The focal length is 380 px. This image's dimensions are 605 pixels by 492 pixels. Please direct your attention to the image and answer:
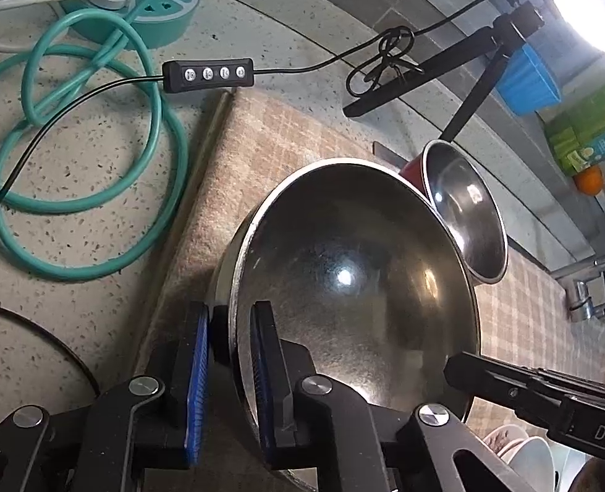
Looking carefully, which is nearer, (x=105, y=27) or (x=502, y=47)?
(x=105, y=27)

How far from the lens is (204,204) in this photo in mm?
191

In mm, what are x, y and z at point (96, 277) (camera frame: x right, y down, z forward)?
(-109, 18, 181)

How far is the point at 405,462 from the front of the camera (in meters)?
0.07

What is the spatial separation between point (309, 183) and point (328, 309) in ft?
0.20

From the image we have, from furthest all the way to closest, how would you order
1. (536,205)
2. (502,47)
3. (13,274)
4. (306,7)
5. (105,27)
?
(536,205) > (306,7) > (502,47) > (105,27) > (13,274)

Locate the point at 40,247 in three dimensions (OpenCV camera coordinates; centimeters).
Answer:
(-13.9, 0.3, 16.9)

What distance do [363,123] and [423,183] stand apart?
0.16 metres

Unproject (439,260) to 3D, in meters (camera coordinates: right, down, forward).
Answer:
(0.074, 0.009, 0.196)

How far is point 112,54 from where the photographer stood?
0.676 ft

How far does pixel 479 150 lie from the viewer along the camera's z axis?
0.48 meters

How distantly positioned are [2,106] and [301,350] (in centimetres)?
22.8

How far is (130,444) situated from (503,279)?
40.5 centimetres

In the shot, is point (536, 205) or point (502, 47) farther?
point (536, 205)

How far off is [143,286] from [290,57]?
0.26 meters

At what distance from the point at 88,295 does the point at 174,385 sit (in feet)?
0.43

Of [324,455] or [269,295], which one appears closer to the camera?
[324,455]

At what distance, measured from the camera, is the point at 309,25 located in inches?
13.73

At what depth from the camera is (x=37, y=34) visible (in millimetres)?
193

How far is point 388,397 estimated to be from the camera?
0.595 feet

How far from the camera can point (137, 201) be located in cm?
21.0

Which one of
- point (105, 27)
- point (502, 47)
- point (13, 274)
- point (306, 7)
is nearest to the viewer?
point (13, 274)

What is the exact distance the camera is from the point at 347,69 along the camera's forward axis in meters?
0.38
